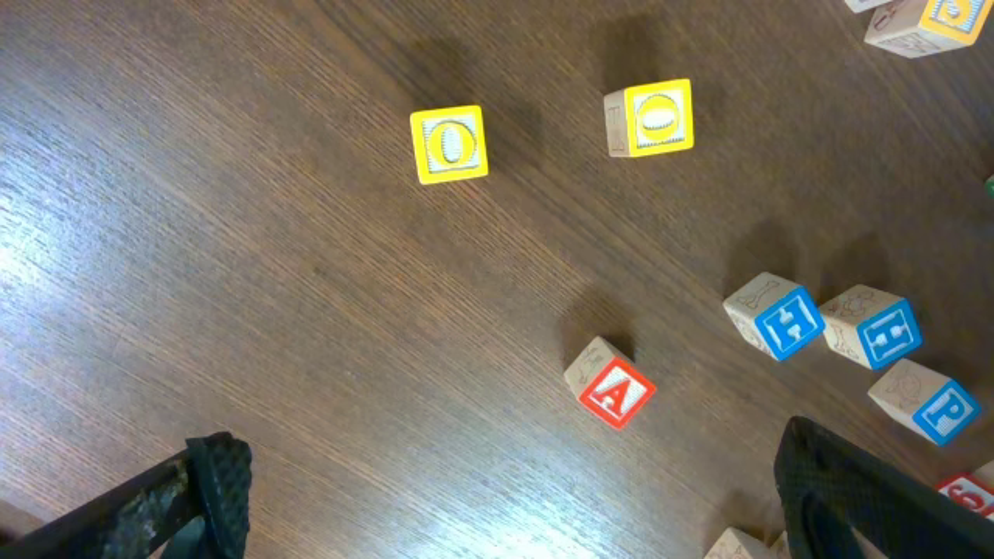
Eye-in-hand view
<question>Rotating the picture 90 degrees counterclockwise, which would sit farther left, the cube located at <771, 309> or the block located at <646, 109>?</question>
<answer>the block</answer>
<question>To extend this photo's scene beyond the gripper, continuing away from the cube located at <771, 309>, should I add canvas on the right or left edge?</question>
<answer>left</answer>
<question>If the right half of the photo were blacked out, could you still see the cube located at <771, 309>?</question>
<answer>no</answer>
<question>If you rotated this photo by 180 degrees, would the block located at <646, 109> be the higher of the two, compared with the cube located at <771, 309>?</question>
<answer>no</answer>
